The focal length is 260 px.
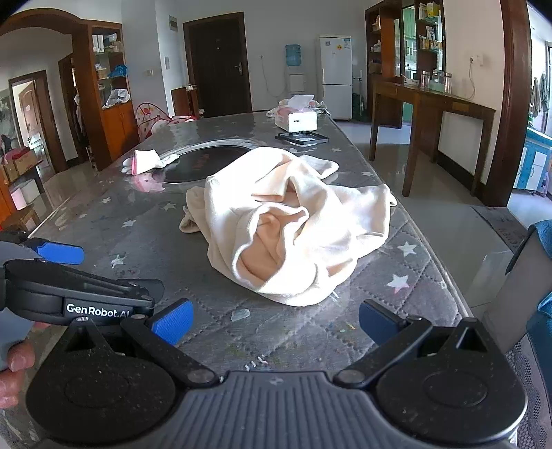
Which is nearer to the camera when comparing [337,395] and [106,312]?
[337,395]

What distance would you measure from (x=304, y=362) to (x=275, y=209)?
0.13 m

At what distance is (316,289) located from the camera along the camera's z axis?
19.0 centimetres

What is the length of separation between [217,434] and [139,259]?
279 mm

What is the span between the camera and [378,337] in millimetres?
108

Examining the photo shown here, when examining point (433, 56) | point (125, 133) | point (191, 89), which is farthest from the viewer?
point (191, 89)

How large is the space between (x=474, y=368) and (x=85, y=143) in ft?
14.89

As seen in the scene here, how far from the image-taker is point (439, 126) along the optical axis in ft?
6.71

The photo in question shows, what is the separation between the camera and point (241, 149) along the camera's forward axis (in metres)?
0.58

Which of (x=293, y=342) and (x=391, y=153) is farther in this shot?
(x=391, y=153)

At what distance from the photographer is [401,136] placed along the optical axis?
3064 millimetres

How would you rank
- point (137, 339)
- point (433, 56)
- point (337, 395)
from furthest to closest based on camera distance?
1. point (433, 56)
2. point (137, 339)
3. point (337, 395)

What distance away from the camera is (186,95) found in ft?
11.29

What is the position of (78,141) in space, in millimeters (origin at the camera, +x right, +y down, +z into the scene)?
(-3203, -1598, 3022)

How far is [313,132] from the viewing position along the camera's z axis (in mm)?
623

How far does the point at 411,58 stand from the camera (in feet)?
9.18

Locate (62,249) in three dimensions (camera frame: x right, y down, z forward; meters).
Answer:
(-0.197, 0.010, 0.176)

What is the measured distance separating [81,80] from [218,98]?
244.6cm

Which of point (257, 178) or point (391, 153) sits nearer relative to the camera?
point (257, 178)

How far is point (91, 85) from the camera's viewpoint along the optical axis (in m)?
2.18

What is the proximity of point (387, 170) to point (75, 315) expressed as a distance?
93.91 inches

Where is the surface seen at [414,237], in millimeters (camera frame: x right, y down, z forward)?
(165, -3, 273)

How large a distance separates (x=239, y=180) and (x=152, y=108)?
3849mm
